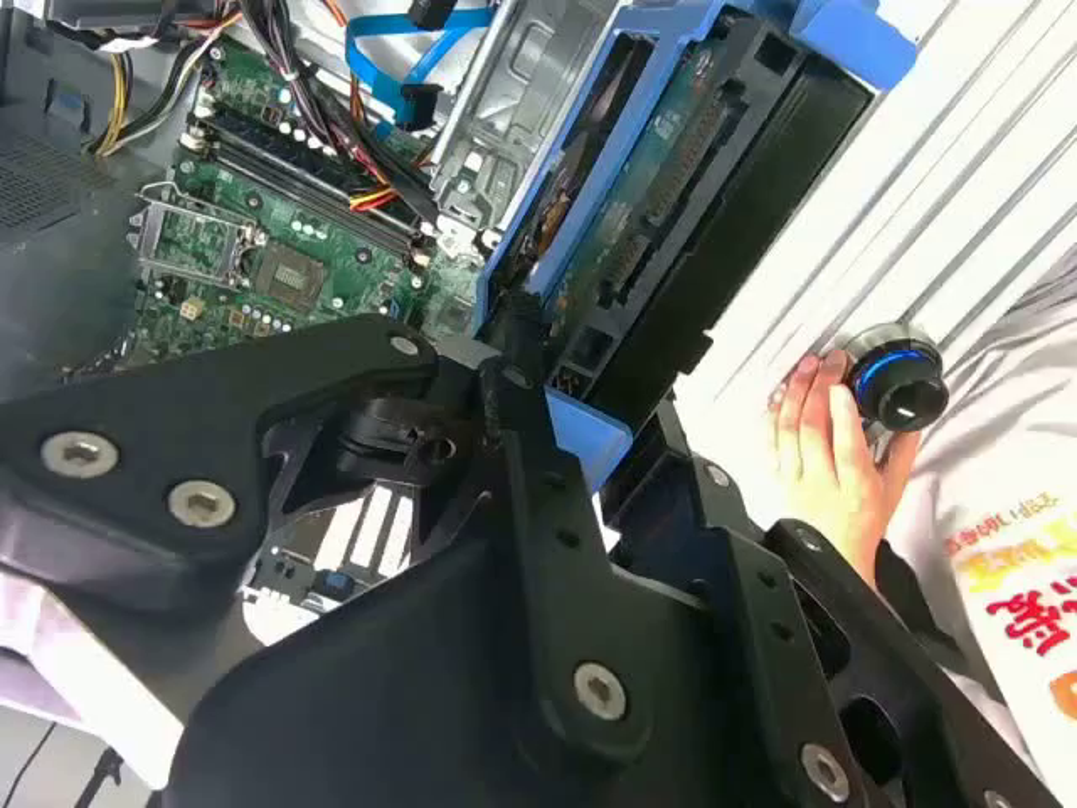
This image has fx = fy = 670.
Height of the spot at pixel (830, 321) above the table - 0 cm
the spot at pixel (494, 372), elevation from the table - 33 cm
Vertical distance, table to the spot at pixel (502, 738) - 40 cm
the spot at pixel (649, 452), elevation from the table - 33 cm
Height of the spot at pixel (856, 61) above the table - 33 cm
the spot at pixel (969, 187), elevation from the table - 0 cm
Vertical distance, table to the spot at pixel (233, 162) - 2 cm
